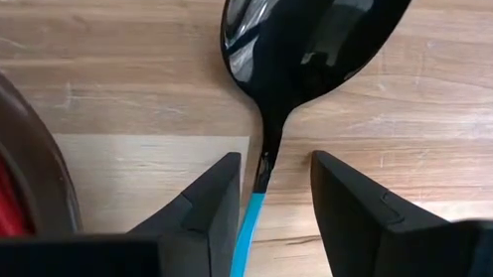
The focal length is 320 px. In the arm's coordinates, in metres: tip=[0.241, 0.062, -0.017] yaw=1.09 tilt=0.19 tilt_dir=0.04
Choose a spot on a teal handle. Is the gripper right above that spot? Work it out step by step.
Teal handle: at (252, 211)
Going straight down, the gripper lands at: (270, 160)
Offset right in the image ≈ -0.005 m
Offset up in the image ≈ -0.024 m
Image right, in the arm's axes = (cos(yaw), sin(yaw)) = (cos(1.09), sin(1.09)) = (0.462, 0.887)
Image up, in the arm's axes = (-sin(yaw), cos(yaw)) = (-0.887, 0.462)
Move = offset right × image right + offset up × image up = -0.005 × (0.462, 0.887) + (-0.024) × (-0.887, 0.462) = (0.019, -0.016) m
Goal = tip + move = (0.241, 0.062) + (0.019, -0.016) = (0.260, 0.046) m
Length of the move = √(0.019² + (-0.016)²) = 0.025 m
Lined up (within 0.02 m)? 0.025 ≥ 0.02, so no
